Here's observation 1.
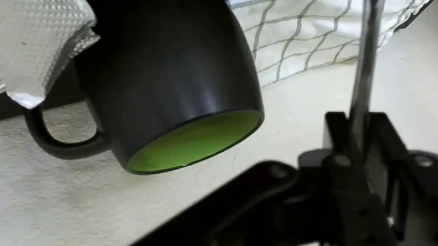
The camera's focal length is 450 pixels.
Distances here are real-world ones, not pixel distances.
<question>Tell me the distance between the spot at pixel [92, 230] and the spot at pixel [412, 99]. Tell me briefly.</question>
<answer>37.6 cm</answer>
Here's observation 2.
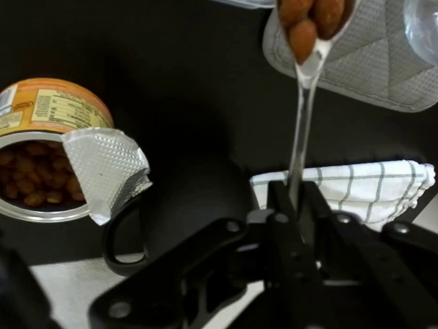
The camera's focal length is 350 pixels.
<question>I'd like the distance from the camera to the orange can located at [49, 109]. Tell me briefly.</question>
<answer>I'd say 21.8 cm.</answer>
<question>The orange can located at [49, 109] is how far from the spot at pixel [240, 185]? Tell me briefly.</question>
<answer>roughly 15.1 cm</answer>
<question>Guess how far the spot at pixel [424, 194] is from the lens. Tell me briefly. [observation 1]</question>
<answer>10.5 cm, roughly.</answer>
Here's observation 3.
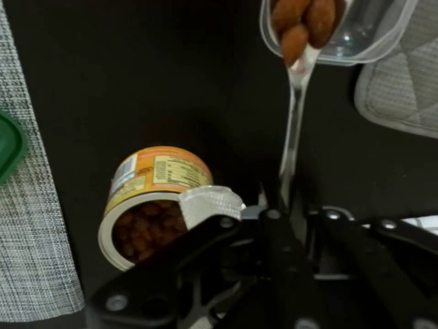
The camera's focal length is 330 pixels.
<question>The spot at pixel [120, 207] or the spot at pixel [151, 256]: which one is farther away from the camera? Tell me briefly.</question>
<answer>That's the spot at pixel [120, 207].</answer>
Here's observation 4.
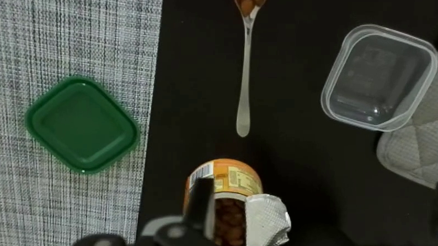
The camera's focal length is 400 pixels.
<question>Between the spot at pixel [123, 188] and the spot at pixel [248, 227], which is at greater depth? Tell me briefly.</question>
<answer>The more distant is the spot at pixel [123, 188].</answer>
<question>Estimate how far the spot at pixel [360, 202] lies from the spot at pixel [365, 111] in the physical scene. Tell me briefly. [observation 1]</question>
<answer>I'd say 6.7 cm.</answer>
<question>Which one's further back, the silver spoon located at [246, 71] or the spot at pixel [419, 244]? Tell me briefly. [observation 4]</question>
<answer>Probably the spot at pixel [419, 244].</answer>
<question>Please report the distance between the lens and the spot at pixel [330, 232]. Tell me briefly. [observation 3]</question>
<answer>I'd say 11.7 cm.</answer>
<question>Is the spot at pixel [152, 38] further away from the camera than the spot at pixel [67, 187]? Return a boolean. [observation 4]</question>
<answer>False</answer>
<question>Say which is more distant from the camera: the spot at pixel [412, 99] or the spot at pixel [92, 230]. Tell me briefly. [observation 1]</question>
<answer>The spot at pixel [412, 99] is deeper.</answer>
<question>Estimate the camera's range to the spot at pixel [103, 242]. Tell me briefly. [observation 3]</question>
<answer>Somewhere near 23.5 cm.</answer>
